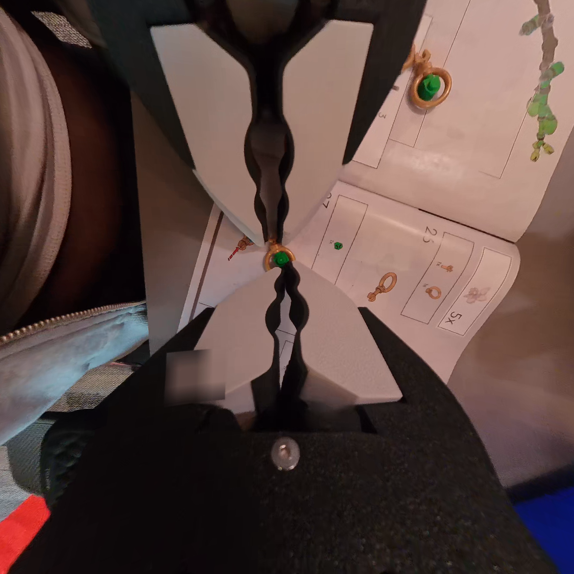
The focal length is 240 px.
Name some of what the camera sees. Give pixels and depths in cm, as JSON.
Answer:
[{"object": "green stud", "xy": [280, 258], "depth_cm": 14.3}, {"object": "booklet", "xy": [388, 248], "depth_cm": 14.5}]

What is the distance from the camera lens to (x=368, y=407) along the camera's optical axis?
0.062 meters

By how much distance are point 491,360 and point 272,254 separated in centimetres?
15.4

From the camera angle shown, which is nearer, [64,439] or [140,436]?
[140,436]

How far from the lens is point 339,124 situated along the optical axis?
3.53 inches

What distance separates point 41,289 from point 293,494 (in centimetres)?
21.3

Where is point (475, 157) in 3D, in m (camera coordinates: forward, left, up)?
(0.136, -0.106, 0.073)

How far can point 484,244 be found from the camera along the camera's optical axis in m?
0.141

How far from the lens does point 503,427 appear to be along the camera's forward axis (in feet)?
0.525

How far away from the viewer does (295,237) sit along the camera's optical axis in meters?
0.147

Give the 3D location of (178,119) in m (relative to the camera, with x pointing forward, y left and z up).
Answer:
(0.085, 0.038, 0.059)

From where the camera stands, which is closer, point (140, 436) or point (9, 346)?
point (140, 436)

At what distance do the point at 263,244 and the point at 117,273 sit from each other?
5.89 inches

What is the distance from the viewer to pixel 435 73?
127 mm

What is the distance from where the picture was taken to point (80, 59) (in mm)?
196

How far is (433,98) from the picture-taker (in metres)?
0.131

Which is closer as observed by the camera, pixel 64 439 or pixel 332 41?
pixel 332 41

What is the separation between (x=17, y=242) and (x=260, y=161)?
151 mm
